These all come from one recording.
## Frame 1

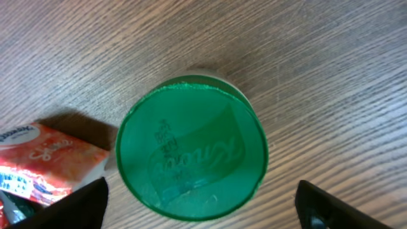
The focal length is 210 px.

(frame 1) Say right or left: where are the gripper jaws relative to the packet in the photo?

right

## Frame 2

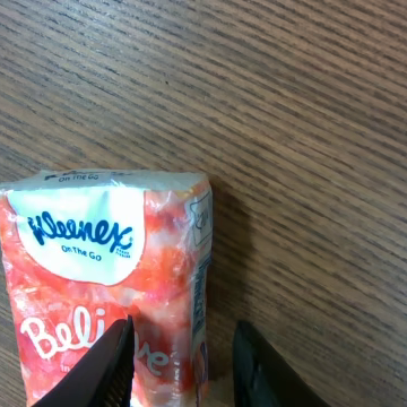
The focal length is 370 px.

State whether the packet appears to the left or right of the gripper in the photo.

left

